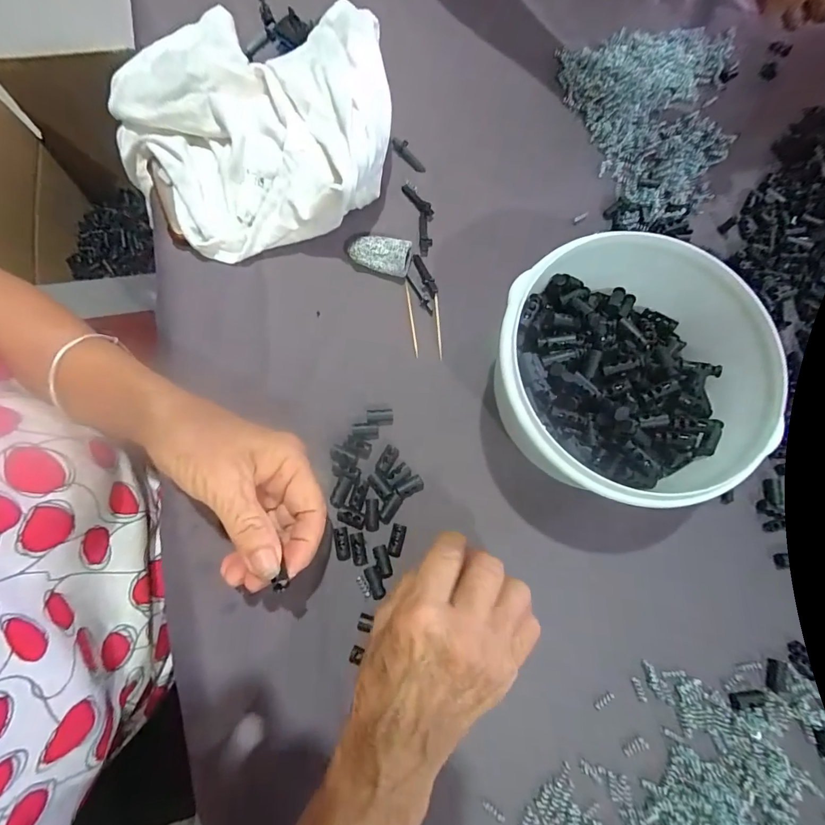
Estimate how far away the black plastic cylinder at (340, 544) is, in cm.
28.0
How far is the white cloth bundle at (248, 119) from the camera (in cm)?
32.7
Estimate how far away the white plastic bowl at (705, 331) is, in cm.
27.8
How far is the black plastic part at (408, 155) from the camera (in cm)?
35.5
